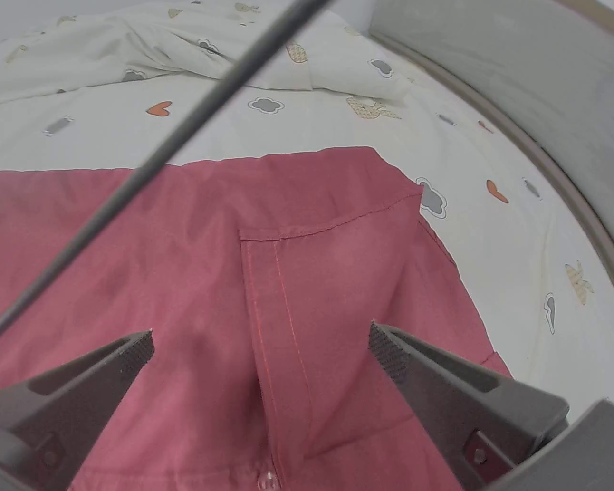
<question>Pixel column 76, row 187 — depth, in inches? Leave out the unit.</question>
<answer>5.2</answer>
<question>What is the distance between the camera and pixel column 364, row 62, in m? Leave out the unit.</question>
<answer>0.316</answer>
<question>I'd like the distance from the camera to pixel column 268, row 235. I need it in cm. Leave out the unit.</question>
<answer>17.1</answer>
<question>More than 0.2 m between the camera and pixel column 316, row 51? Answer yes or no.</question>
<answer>yes</answer>
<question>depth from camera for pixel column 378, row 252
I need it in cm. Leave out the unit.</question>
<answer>18.5</answer>
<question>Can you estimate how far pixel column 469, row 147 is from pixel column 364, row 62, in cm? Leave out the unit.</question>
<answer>21.7</answer>
